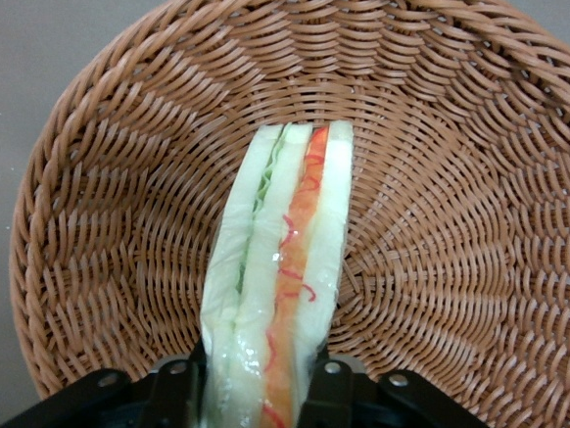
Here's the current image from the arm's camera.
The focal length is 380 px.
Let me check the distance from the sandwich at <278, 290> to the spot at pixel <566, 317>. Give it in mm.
~156 mm
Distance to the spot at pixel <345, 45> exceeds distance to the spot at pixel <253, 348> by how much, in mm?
~54 mm
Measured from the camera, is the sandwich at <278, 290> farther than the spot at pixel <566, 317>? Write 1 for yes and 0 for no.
0
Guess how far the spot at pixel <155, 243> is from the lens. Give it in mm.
~216 mm
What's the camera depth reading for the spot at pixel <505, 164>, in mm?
~194 mm
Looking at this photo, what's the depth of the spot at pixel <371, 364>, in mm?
~224 mm
